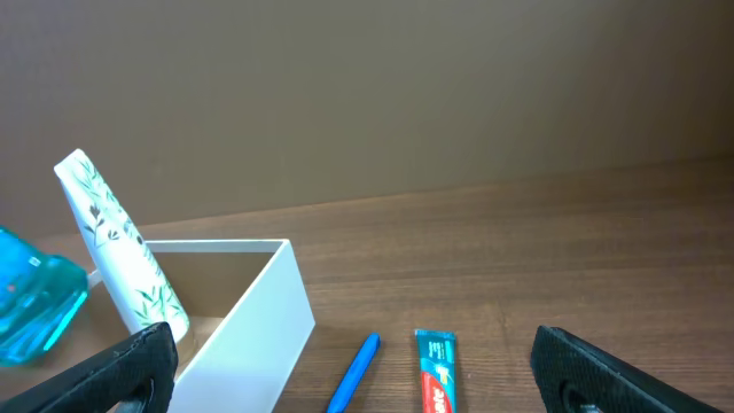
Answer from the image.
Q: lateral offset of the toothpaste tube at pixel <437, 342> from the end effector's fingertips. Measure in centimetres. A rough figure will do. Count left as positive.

-6

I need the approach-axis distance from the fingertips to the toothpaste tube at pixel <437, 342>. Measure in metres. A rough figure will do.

0.17

